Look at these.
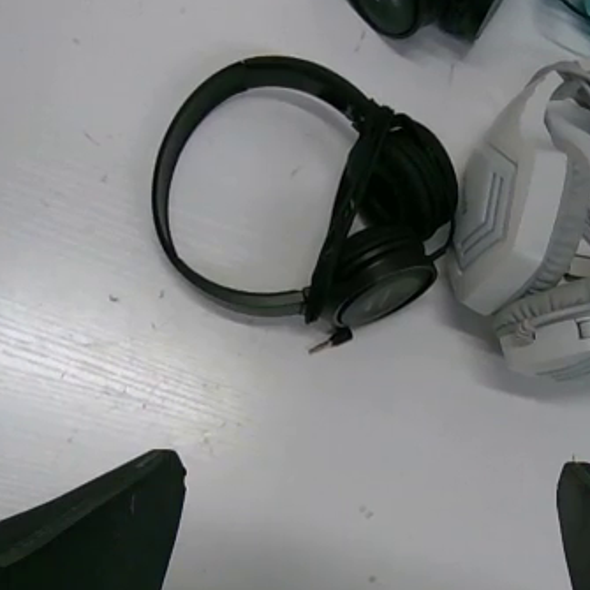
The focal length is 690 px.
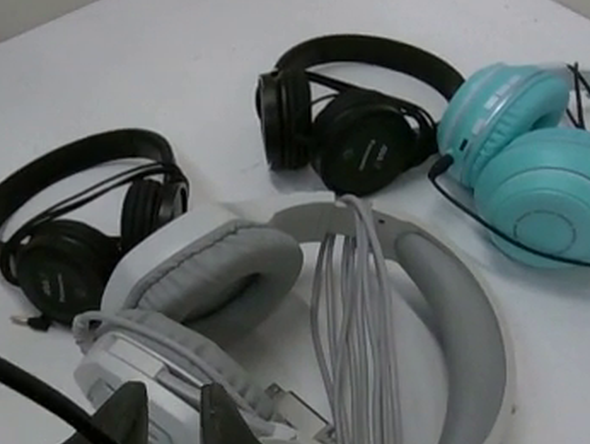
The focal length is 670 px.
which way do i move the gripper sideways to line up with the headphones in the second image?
Left.
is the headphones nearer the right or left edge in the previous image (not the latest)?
Right.
